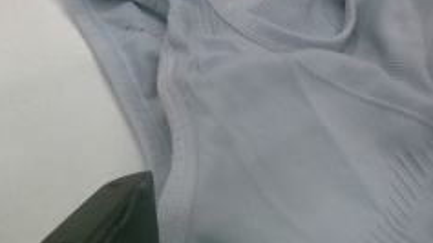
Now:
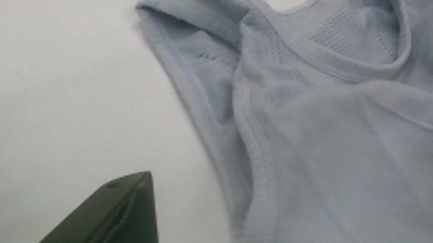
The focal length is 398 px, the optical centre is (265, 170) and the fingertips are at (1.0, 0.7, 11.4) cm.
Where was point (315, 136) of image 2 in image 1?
[242, 106]
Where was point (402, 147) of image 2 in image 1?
[340, 118]
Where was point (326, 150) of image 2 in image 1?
[254, 121]
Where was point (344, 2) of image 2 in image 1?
out of view
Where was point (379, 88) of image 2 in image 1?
[314, 57]
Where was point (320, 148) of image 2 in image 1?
[248, 119]
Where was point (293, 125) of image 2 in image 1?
[217, 94]
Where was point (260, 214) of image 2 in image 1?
[176, 189]
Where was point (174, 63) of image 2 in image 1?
[97, 35]
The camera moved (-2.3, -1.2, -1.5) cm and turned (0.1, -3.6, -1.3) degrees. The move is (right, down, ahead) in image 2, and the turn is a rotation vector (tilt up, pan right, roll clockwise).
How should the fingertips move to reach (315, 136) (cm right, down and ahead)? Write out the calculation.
Same point in image 1: (242, 106)
Lens distortion: small
Without the rotation = (242, 106) rotated by (-0.1, 3.6, 1.3) degrees = (268, 107)
Shift in x = 268 - 315 = -47 px
Pixels from centre = 268 - 265 = 3 px
Depth = (focal length * move right - pixels from centre * move ahead) / shift = (398 * (-2.3) - 3 * (-1.5)) / (-47) = (-915.4 - (-4.5)) / (-47) = -910.9 / (-47) = 19.4 cm
Right of the camera = (x - centre x) * depth / focal length = (315 - 265) * 19.4 / 398 = 2.4 cm
Down from the camera = (y - centre y) * depth / focal length = (136 - 170) * 19.4 / 398 = -1.7 cm
From the fingertips = (right, down, depth) - fingertips = (2.4, -1.7, 19.4) - (1.0, 0.7, 11.4) = (1.4, -2.4, 8.0) cm
If I closed now, would that point be between the fingertips? no
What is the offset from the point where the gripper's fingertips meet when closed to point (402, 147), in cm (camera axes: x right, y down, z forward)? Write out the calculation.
Same point in image 1: (340, 118)
Lens distortion: small
Without the rotation = (340, 118) rotated by (-0.1, 3.6, 1.3) degrees = (367, 120)
Shift in x = 367 - 402 = -35 px
Pixels from centre = 367 - 265 = 102 px
Depth = (focal length * move right - pixels from centre * move ahead) / shift = (398 * (-2.3) - 102 * (-1.5)) / (-35) = (-915.4 - (-153)) / (-35) = -762.4 / (-35) = 21.8 cm
Right of the camera = (x - centre x) * depth / focal length = (402 - 265) * 21.8 / 398 = 7.5 cm
Down from the camera = (y - centre y) * depth / focal length = (147 - 170) * 21.8 / 398 = -1.3 cm
From the fingertips = (right, down, depth) - fingertips = (7.5, -1.3, 21.8) - (1.0, 0.7, 11.4) = (6.5, -2.0, 10.4) cm
If I closed now, would that point be between the fingertips? no
